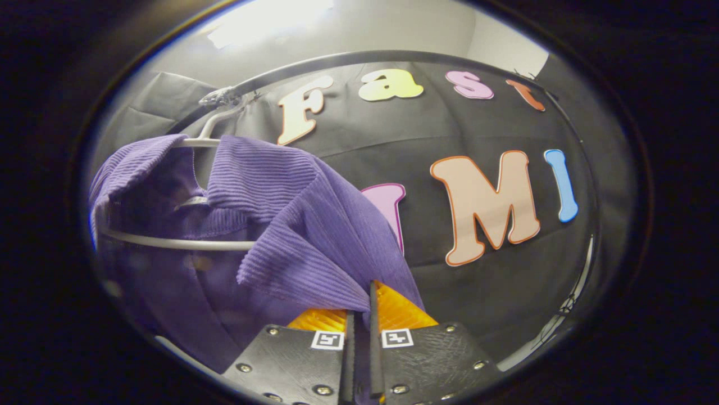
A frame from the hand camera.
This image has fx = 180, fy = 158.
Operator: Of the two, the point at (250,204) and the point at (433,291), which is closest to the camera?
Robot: the point at (250,204)
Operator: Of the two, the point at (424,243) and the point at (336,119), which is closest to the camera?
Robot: the point at (424,243)
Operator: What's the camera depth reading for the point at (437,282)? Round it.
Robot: 37 cm
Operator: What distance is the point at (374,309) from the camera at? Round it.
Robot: 9 cm
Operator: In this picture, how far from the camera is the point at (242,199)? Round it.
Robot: 10 cm
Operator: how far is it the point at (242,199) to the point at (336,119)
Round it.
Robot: 53 cm
